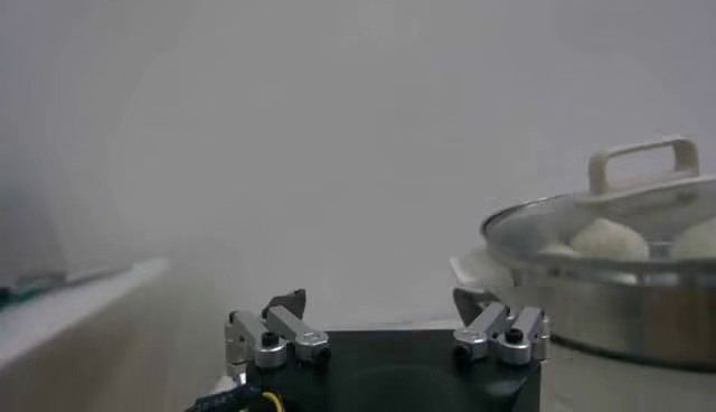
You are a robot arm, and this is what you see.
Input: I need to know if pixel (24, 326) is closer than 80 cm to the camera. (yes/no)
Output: yes
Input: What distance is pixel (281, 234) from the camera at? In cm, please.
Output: 66.9 cm
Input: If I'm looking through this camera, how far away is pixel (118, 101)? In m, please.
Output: 0.639 m
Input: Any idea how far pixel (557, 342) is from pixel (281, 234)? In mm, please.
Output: 491 mm
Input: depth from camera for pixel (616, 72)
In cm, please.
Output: 61.5 cm
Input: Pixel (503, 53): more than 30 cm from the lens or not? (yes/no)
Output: yes
